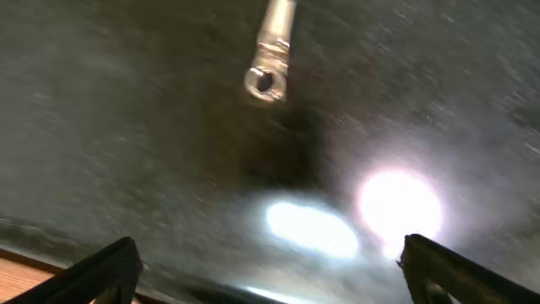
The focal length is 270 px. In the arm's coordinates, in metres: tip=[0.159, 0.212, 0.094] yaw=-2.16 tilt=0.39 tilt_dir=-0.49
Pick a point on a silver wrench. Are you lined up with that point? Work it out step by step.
Silver wrench: at (265, 81)
Going straight down, the gripper lands at: (278, 194)
Offset right in the picture ≈ -0.010 m
Offset up in the picture ≈ 0.075 m
Picture right, in the arm's axes = (cos(yaw), sin(yaw)) = (cos(-2.16), sin(-2.16)) = (-0.556, -0.831)
Picture up, in the arm's axes = (-sin(yaw), cos(yaw)) = (0.831, -0.556)
Move = offset right × picture right + offset up × picture up = -0.010 × (-0.556, -0.831) + 0.075 × (0.831, -0.556) = (0.068, -0.033) m
New position = tip + move = (0.159, 0.212) + (0.068, -0.033) = (0.227, 0.179) m
Distance to move = √(0.068² + (-0.033)²) = 0.076 m
Lined up (within 0.02 m)? 0.076 ≥ 0.02, so no
